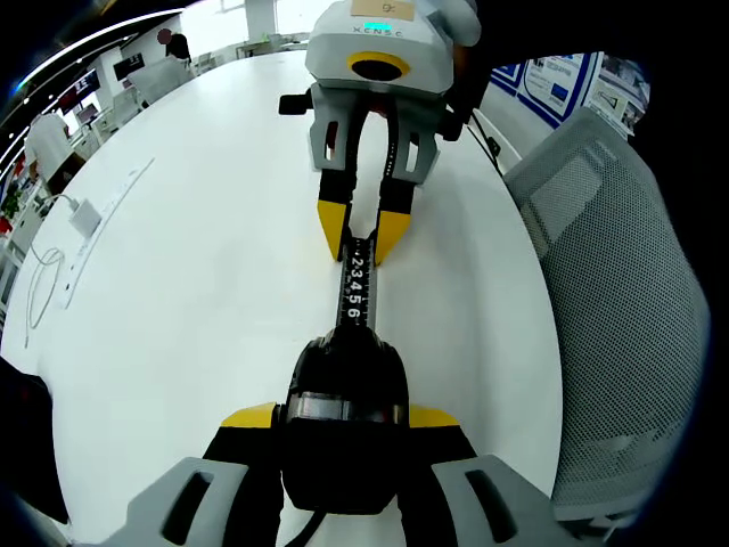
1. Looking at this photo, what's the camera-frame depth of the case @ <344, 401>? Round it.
The case @ <344, 401> sits 3 inches from the camera.
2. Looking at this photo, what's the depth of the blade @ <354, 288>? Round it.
The blade @ <354, 288> sits 7 inches from the camera.
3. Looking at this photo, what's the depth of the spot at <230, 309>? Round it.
The spot at <230, 309> sits 7 inches from the camera.
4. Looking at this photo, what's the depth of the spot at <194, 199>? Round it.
The spot at <194, 199> sits 9 inches from the camera.
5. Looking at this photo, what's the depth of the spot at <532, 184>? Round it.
The spot at <532, 184> sits 10 inches from the camera.
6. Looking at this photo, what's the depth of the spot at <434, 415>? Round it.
The spot at <434, 415> sits 3 inches from the camera.
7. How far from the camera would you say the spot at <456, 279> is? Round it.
From the viewpoint of this photo, the spot at <456, 279> is 7 inches away.
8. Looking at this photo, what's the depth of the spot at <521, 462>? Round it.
The z-distance from the camera to the spot at <521, 462> is 5 inches.
